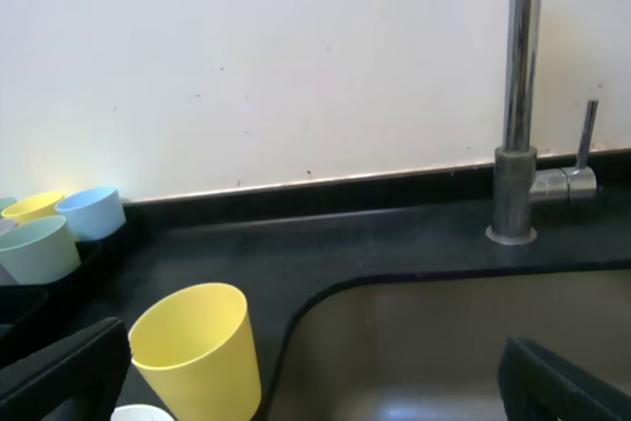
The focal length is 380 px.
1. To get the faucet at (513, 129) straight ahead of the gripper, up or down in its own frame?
down
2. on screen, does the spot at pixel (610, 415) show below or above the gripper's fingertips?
below
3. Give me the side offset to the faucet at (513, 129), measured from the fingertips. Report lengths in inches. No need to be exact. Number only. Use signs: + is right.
7
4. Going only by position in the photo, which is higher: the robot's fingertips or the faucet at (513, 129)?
the faucet at (513, 129)
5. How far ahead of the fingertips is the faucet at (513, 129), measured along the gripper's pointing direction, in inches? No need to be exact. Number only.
11
